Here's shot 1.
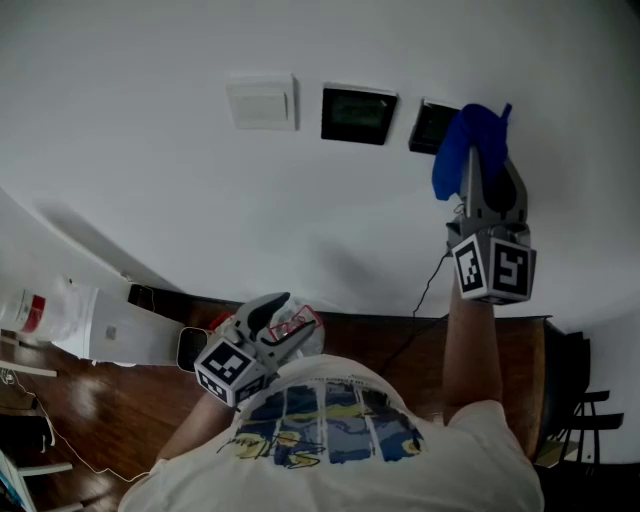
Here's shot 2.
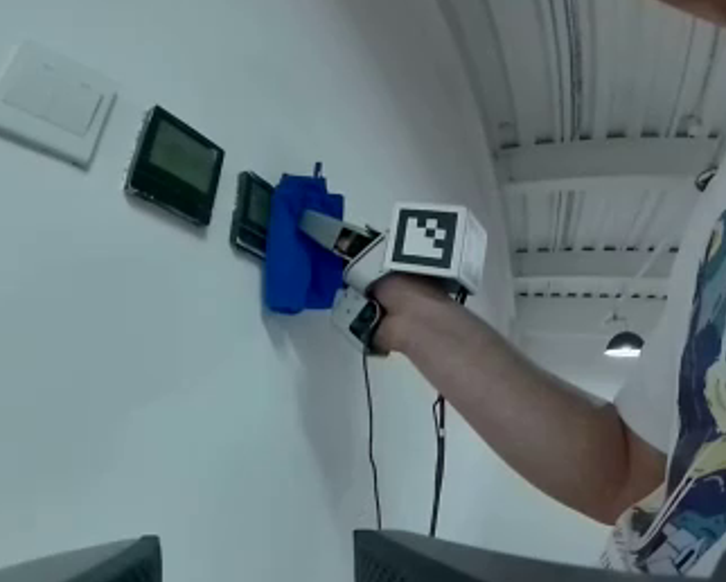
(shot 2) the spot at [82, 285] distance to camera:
0.194 m
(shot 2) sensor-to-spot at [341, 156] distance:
0.562 m
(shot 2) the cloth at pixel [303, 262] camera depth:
0.385 m
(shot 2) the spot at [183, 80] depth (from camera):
0.297 m
